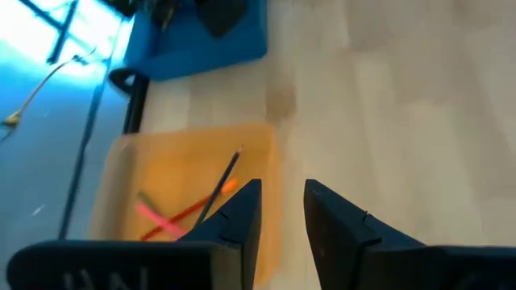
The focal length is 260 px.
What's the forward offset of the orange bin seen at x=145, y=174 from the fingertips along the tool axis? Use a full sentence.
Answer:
Depth-wise, along the approach, the orange bin seen at x=145, y=174 lies in front of the fingers by 294 millimeters.
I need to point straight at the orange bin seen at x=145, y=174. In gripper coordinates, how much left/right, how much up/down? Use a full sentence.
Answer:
The in-plane displacement from the gripper axis to the orange bin seen at x=145, y=174 amounts to 202 millimeters to the left and 133 millimeters down.
